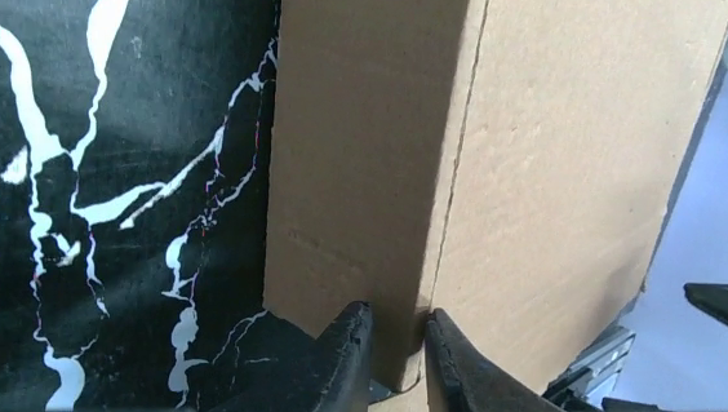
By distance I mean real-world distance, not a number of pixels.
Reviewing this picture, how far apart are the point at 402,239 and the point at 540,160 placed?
54 mm

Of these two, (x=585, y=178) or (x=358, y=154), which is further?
(x=585, y=178)

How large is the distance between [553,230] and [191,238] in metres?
0.115

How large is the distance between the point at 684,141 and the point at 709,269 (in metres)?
0.481

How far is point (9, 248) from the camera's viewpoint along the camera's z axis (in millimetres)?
124

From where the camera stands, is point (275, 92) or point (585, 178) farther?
point (585, 178)

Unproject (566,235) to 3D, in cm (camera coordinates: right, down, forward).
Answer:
(7.4, 1.1, 19.8)

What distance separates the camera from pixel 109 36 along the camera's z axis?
0.127 metres

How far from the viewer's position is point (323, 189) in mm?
147

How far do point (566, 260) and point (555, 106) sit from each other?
7.7 centimetres

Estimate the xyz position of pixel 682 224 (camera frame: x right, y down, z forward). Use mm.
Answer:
(421, 23, 706)

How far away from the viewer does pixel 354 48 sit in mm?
130

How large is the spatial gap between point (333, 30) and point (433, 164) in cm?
4.1

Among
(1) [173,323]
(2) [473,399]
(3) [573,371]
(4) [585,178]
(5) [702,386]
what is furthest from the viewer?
(5) [702,386]

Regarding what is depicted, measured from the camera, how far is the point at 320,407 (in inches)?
3.12

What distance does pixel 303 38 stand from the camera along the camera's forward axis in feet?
0.466

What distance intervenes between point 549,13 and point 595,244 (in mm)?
130

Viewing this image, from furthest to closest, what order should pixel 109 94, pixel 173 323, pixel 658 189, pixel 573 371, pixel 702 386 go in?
pixel 702 386 → pixel 573 371 → pixel 658 189 → pixel 173 323 → pixel 109 94

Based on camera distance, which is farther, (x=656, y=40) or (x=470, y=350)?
(x=656, y=40)

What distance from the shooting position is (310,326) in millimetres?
163

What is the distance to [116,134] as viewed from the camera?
134mm

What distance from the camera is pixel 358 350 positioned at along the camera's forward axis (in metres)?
0.118

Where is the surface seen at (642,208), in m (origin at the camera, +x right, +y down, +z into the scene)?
(0.143, 0.001, 0.276)
